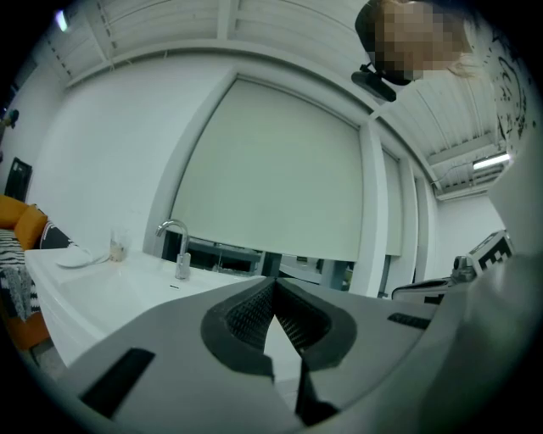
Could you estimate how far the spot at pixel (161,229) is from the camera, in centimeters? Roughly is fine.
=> 39 centimeters
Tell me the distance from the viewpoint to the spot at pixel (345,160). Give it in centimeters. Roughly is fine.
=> 113 centimeters
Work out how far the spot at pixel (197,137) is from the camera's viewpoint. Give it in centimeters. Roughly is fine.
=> 77 centimeters
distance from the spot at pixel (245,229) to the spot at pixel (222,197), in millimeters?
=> 257 millimeters
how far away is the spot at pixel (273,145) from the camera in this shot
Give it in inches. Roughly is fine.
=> 37 inches
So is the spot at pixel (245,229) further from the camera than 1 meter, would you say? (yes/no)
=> No
